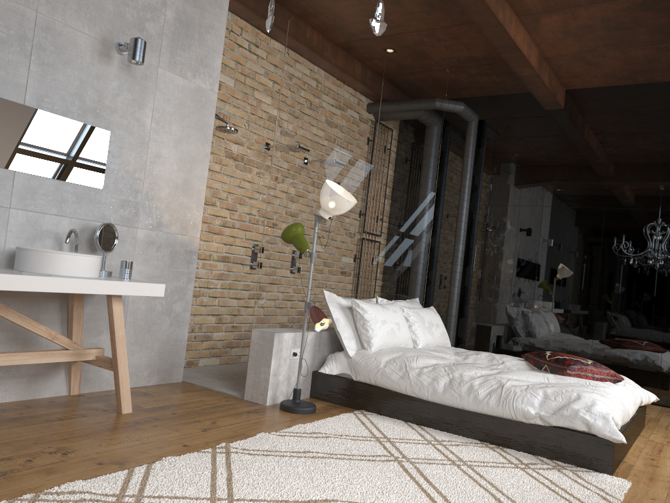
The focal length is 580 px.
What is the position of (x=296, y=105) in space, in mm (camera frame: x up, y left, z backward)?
(1082, 289, -4314)

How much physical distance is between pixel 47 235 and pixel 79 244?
217 millimetres

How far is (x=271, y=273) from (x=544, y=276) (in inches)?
147

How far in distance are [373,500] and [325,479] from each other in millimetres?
275

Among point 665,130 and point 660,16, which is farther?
point 665,130

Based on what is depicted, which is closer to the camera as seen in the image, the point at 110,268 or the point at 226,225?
the point at 110,268

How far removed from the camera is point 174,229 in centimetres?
425

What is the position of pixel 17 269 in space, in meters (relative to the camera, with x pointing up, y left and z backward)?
(-0.10, 1.68, -3.08)

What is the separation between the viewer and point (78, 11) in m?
3.51

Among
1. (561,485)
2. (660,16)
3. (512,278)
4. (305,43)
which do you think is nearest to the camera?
(561,485)

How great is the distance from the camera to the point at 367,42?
5077 mm

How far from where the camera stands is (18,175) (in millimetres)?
3289

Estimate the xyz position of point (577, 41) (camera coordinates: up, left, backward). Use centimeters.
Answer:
(196, -227, -543)

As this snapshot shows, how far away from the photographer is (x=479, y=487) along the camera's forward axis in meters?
2.75

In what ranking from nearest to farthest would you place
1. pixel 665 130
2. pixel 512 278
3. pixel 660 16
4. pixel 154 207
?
pixel 154 207
pixel 660 16
pixel 665 130
pixel 512 278

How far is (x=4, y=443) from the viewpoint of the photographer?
8.72 feet

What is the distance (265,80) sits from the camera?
5585mm

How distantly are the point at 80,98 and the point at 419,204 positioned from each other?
11.9ft

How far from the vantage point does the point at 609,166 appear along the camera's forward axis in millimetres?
6365

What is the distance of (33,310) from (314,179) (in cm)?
218

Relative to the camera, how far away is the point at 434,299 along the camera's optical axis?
7333mm

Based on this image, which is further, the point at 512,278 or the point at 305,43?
the point at 512,278

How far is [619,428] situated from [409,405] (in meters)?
1.29
